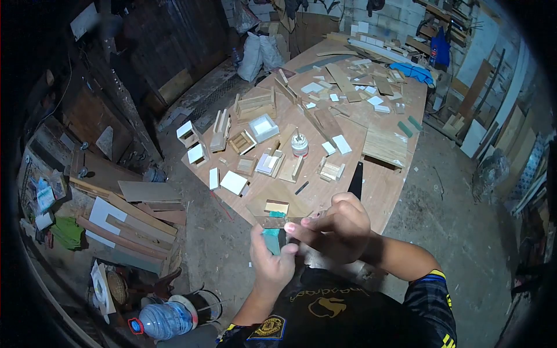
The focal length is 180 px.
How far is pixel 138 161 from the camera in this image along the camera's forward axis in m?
2.34

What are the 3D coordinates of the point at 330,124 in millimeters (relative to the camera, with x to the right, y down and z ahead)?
(243, -320, 967)

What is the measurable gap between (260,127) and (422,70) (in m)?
1.56

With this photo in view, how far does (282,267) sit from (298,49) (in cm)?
328.1

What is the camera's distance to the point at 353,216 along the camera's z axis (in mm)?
203

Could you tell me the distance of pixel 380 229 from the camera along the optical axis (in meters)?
0.70

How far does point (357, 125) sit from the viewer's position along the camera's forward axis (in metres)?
0.97

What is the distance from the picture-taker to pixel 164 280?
1.20 meters

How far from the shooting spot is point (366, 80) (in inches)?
43.89

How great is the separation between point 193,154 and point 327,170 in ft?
2.50

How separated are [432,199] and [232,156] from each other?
1.94m

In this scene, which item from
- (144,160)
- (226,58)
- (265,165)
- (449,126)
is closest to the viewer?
(265,165)

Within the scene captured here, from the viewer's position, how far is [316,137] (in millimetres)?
944

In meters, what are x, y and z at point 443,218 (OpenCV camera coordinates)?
(1.681, 0.410, 1.345)

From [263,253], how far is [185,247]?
5.549 ft

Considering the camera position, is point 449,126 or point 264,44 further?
point 264,44

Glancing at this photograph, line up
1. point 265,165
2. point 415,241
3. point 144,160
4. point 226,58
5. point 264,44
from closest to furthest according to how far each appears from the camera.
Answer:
point 265,165 → point 415,241 → point 264,44 → point 144,160 → point 226,58

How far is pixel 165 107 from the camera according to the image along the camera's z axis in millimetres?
2687

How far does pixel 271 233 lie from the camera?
0.21 m

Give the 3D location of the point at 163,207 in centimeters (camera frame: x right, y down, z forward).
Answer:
(-127.5, 28.1, 149.3)

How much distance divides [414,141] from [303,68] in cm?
101.1

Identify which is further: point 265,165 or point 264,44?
point 264,44
